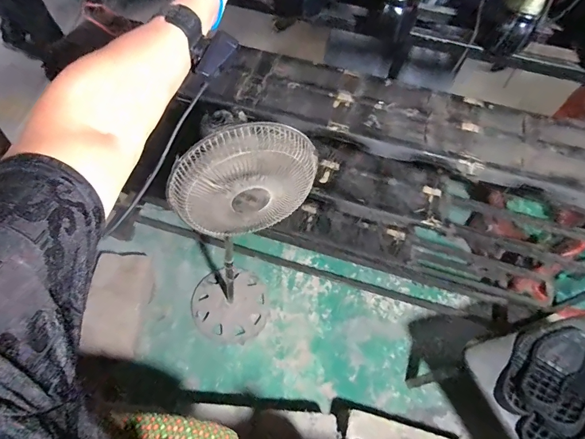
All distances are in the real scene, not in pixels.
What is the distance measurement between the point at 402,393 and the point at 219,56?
4.071 ft

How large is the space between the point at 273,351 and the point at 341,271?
16.88 inches

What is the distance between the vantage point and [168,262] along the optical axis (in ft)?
4.405

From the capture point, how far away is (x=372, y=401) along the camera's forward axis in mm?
1223

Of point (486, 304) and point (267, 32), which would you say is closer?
point (267, 32)

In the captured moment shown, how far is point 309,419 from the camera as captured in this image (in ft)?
3.186

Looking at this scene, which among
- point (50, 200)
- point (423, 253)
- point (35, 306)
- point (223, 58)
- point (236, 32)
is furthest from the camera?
point (423, 253)

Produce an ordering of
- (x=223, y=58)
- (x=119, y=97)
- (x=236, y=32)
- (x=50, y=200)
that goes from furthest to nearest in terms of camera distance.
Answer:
1. (x=236, y=32)
2. (x=223, y=58)
3. (x=119, y=97)
4. (x=50, y=200)

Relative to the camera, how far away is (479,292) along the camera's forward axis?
4.724 feet

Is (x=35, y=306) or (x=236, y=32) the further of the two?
(x=236, y=32)

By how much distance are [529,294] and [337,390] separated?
0.836 m

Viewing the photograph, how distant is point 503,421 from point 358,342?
0.515 m

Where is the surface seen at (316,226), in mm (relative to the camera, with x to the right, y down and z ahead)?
(76, 24, 1172)

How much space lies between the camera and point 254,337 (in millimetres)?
1272

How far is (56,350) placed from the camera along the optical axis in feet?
0.694

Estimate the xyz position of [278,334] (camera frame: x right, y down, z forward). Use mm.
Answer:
(-54, 427, 1293)

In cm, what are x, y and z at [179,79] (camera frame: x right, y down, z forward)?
(-13.6, -16.8, 40.9)

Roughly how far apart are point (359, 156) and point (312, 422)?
0.753 metres

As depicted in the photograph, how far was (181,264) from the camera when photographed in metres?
1.355

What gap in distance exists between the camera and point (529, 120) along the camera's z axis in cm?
87.6

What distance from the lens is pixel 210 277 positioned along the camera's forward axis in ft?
4.442

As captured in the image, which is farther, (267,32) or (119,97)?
(267,32)

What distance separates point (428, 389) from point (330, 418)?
44.2cm
